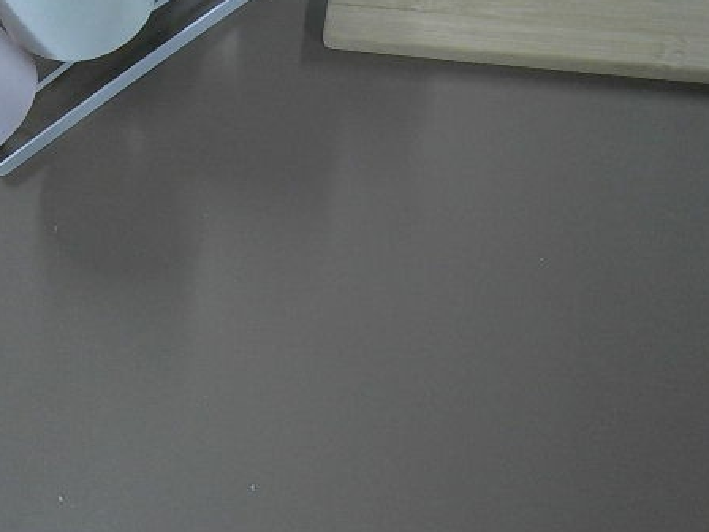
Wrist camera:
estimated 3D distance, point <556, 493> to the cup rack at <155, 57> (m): 0.326
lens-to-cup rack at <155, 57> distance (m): 0.418
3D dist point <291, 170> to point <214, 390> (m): 0.131
